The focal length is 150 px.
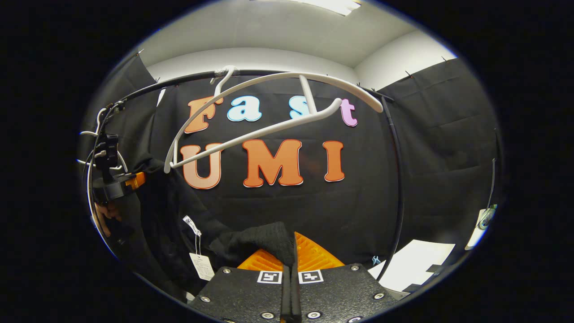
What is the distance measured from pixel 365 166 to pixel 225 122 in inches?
49.05

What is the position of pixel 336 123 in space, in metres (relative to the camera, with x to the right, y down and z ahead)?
(0.438, -0.431, 1.203)

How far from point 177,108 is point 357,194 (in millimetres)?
1784

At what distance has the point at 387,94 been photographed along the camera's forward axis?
1.271 meters

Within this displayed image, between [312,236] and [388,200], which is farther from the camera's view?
[388,200]

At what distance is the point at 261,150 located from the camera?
96.9cm

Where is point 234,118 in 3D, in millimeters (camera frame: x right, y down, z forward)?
(-409, -405, 1003)

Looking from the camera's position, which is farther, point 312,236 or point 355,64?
point 355,64

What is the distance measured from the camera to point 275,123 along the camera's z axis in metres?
1.079

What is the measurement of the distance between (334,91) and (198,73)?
5.020 ft

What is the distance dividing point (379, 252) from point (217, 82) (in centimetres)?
261.9

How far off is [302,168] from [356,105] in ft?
3.666

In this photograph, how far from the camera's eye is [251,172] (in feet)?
2.989

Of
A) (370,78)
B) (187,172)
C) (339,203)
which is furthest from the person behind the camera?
(370,78)

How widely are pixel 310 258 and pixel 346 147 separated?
120.6cm

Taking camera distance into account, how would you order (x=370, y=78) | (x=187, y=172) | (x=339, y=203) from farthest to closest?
(x=370, y=78) → (x=339, y=203) → (x=187, y=172)

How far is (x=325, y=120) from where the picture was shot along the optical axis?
1.185m

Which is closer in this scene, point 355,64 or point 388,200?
point 388,200

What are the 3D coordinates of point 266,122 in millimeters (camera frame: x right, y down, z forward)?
(-168, -372, 1060)

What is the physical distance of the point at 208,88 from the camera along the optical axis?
101.8 centimetres

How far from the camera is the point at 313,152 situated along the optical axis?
105.5 cm

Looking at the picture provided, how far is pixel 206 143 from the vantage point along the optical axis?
911 mm

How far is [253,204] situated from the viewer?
870 mm
